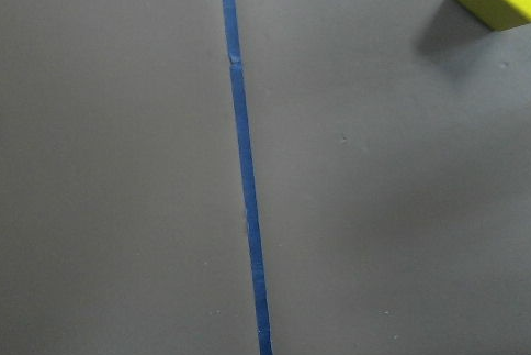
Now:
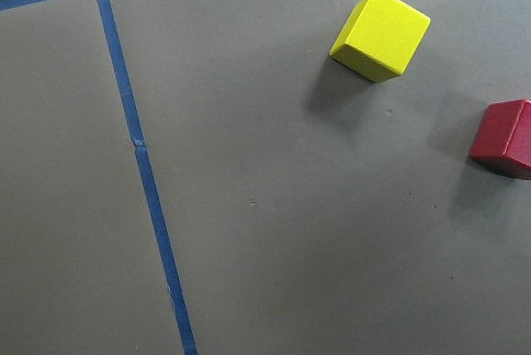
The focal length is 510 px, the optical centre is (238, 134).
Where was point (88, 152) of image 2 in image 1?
[182, 62]
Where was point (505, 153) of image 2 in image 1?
out of view
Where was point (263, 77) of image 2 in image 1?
[375, 8]
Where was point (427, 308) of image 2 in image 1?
[508, 275]
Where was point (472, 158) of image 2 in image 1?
out of view
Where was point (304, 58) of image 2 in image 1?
out of view
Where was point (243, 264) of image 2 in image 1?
[323, 199]
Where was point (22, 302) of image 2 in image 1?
[99, 202]
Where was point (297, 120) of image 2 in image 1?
[404, 59]
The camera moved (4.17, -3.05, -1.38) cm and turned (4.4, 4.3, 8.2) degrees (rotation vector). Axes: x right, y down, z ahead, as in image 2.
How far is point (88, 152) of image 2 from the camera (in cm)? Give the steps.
Match in image 1: (182, 62)
Lens distortion: small
With the camera's turn undone = (182, 62) rotated by (-4.4, -4.3, -8.2) degrees = (137, 112)
Shift in x = 137 - 88 = 49 px
Pixels from centre = 137 - 238 = -101 px
Depth = (focal length * move right - pixels from centre * move ahead) / shift = (510 * 4.17 - (-101) * (-1.38)) / 49 = (2126.7 - 139.38) / 49 = 1987.32 / 49 = 40.6 cm
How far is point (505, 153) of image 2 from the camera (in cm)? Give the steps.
Match in image 1: out of view, so can't triangulate
Estimated depth: about 38.1 cm
